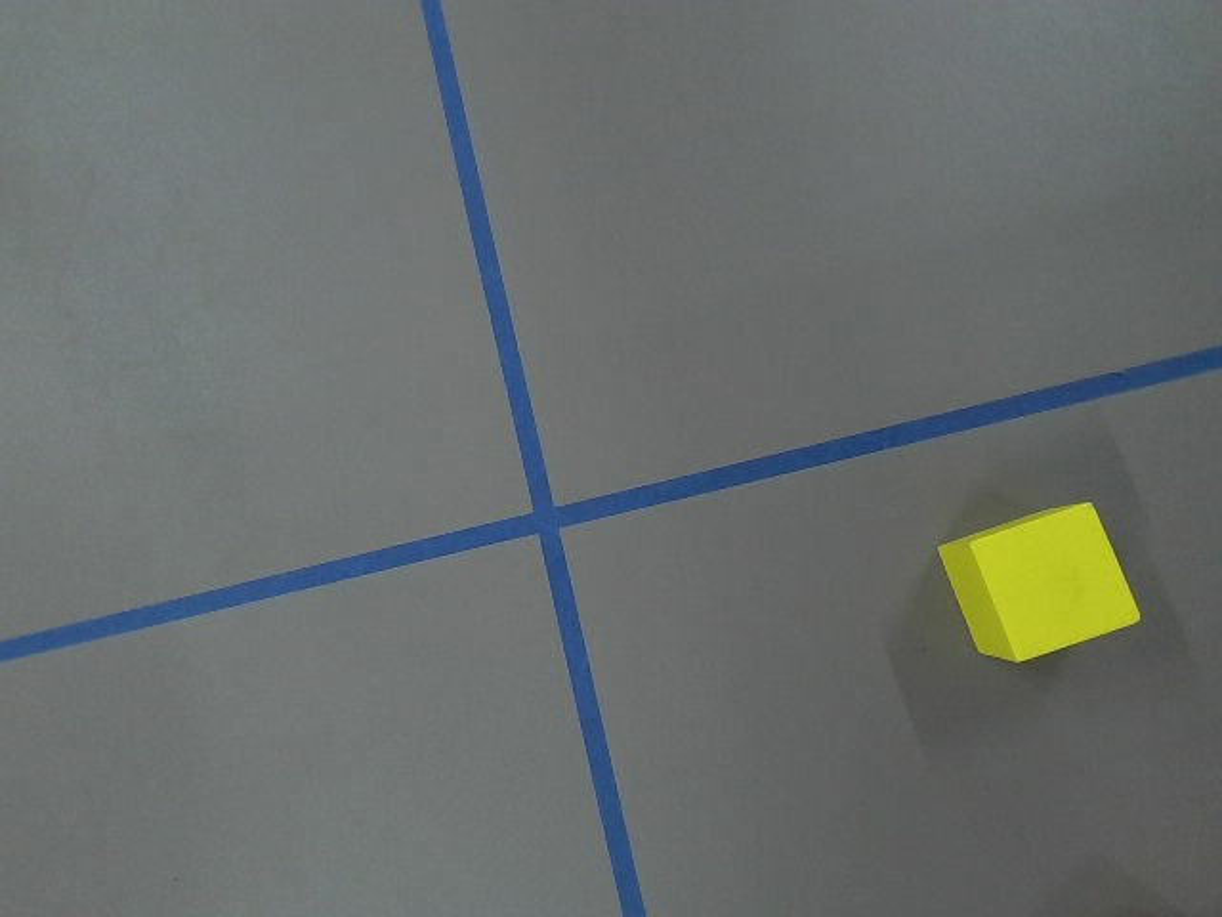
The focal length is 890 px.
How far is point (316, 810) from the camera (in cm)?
41.1
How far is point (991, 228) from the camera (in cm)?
41.1
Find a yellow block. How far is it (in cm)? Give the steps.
Position in the image: (1037, 581)
Endpoints: (962, 609), (1116, 558)
Size in pixels = √((1116 − 962)² + (609 − 558)²) = 162 px
Physical size ≈ 6.5 cm
Depth = focal length × physical size ÷ size in pixels = 890 × 6.5 ÷ 162 = 35.7 cm
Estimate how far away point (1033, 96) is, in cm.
41.5
